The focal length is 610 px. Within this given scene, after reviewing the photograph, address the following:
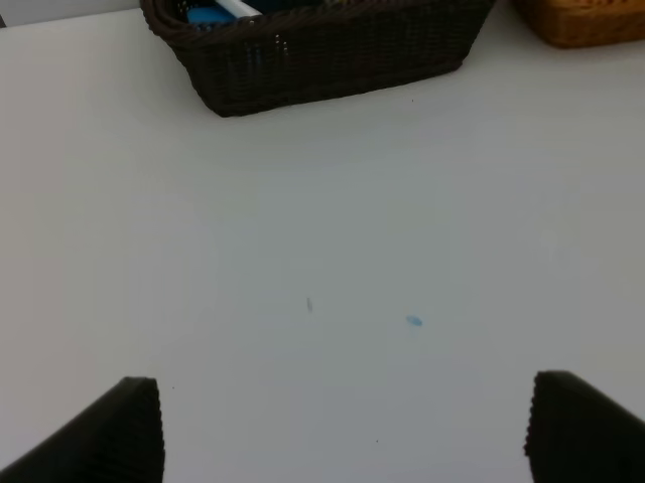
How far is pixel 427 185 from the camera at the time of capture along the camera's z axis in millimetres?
483

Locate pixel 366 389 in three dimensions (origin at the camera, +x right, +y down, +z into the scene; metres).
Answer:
(0.024, 0.090, 0.377)

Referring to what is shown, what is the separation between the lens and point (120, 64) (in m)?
0.56

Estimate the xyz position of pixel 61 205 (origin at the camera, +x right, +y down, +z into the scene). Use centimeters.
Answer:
(-19.9, -2.9, 46.1)

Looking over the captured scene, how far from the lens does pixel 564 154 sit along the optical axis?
0.51m

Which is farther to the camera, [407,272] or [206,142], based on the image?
[206,142]

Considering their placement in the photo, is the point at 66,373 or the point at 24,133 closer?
the point at 66,373

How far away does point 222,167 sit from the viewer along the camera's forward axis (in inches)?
19.26

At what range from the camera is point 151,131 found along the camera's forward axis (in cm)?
51.2

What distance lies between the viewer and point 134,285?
419 millimetres

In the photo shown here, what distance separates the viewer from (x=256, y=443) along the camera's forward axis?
355 millimetres

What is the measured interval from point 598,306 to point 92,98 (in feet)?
1.44

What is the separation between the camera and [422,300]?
418 mm

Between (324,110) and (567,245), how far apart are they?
0.754 feet

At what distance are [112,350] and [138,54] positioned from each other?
30.9cm

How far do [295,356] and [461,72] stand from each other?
327mm

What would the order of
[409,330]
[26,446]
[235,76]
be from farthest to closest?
[235,76] > [409,330] > [26,446]

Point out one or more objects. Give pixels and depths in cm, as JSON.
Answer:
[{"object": "dark basket", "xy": [333, 61], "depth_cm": 49.5}]
